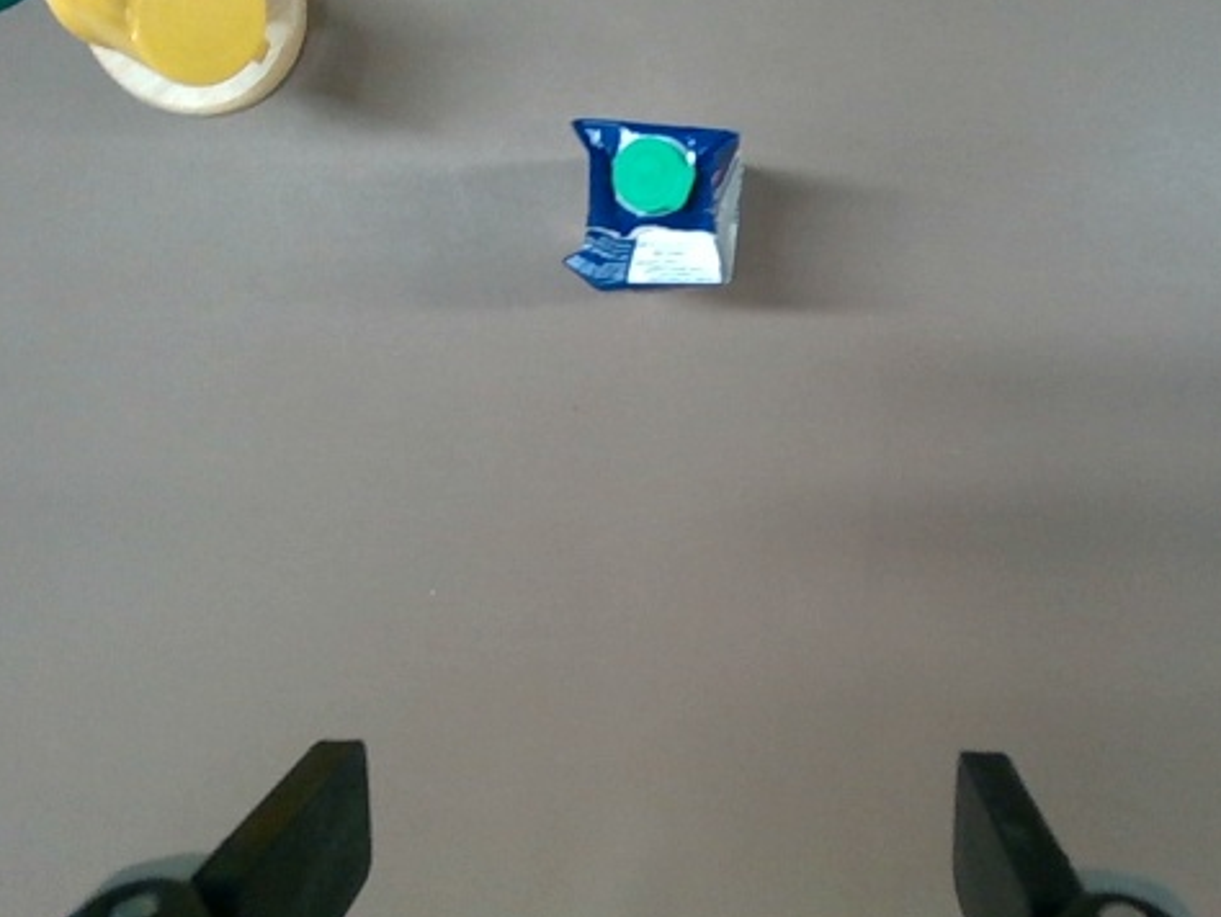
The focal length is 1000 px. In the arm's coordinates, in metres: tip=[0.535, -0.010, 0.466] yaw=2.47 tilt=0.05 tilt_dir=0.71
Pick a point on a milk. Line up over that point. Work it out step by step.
Milk: pixel (653, 204)
Where the gripper would land: (718, 423)
Error right in the picture ≈ -0.021 m
Error up in the picture ≈ 0.119 m
Picture right, in the arm's axes = (cos(yaw), sin(yaw)) = (cos(2.47), sin(2.47)) = (-0.783, 0.622)
Picture up, in the arm's axes = (-sin(yaw), cos(yaw)) = (-0.622, -0.783)
Move = error right · picture right + error up · picture up = -0.021 · (-0.783, 0.622) + 0.119 · (-0.622, -0.783) = (-0.058, -0.106) m
New position = tip + move = (0.535, -0.010) + (-0.058, -0.106) = (0.477, -0.116) m
Length of the move = √((-0.058)² + (-0.106)²) = 0.121 m
Lined up already (within 0.02 m)? 0.121 ≥ 0.02, so no
